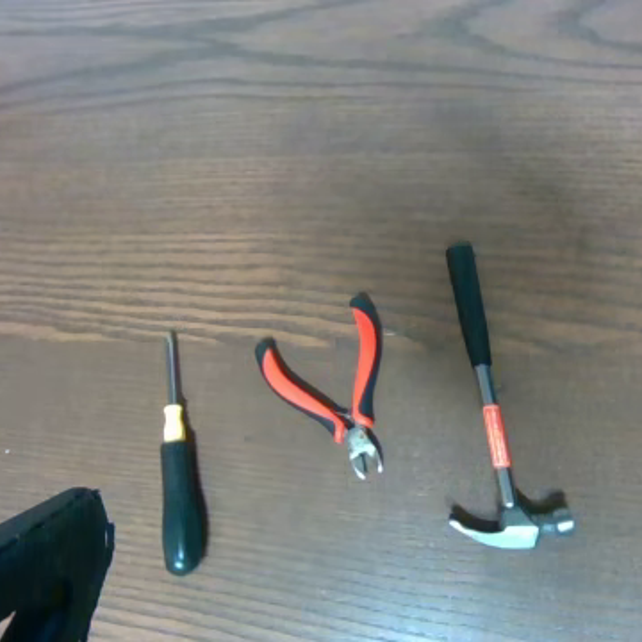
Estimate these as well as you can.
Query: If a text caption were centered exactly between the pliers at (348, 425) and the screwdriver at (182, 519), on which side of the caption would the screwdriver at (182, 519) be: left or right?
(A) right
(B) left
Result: B
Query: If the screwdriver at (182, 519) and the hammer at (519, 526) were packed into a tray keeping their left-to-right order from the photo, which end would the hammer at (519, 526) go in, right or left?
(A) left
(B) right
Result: B
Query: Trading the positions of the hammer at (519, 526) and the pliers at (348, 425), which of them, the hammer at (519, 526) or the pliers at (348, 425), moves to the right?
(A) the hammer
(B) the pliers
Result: B
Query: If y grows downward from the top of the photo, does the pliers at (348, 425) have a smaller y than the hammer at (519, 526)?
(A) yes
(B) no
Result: A
